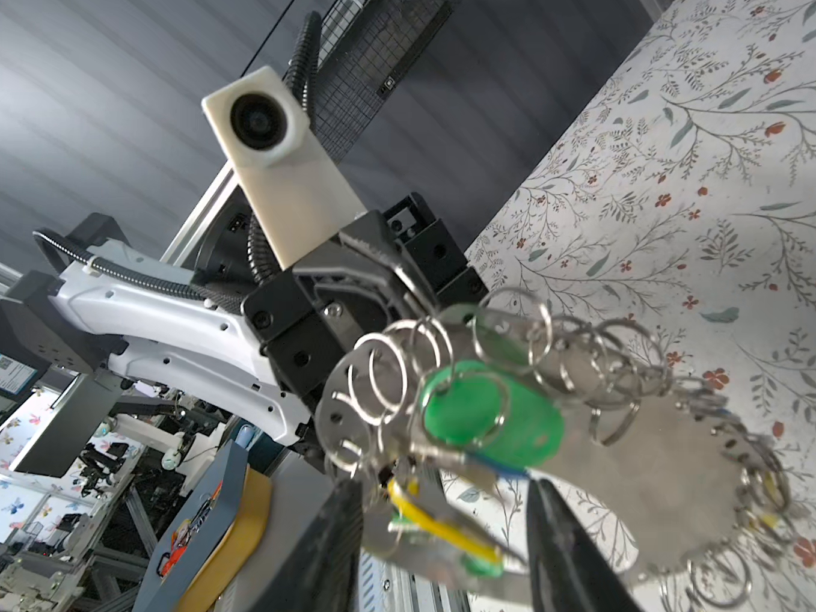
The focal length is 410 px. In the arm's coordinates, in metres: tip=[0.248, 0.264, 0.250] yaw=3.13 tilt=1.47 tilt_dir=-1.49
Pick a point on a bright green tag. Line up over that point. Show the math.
Bright green tag: pixel (490, 415)
Where the gripper would land: below the image
Gap right in the image ≈ 0.016 m
Gap up in the image ≈ 0.014 m
Image right, in the arm's axes = (cos(yaw), sin(yaw)) = (cos(3.13), sin(3.13)) = (-1.000, 0.012)
Image up, in the arm's axes = (-sin(yaw), cos(yaw)) = (-0.012, -1.000)
Move = gap right * image right + gap up * image up = 0.016 * (-1.000, 0.012) + 0.014 * (-0.012, -1.000) = (-0.016, -0.014) m
Goal = tip + move = (0.248, 0.264) + (-0.016, -0.014) = (0.232, 0.250) m
Length of the move = sqrt((-0.016)^2 + (-0.014)^2) = 0.021 m
Lined up before the move (within 0.02 m)? 0.021 >= 0.02, so no
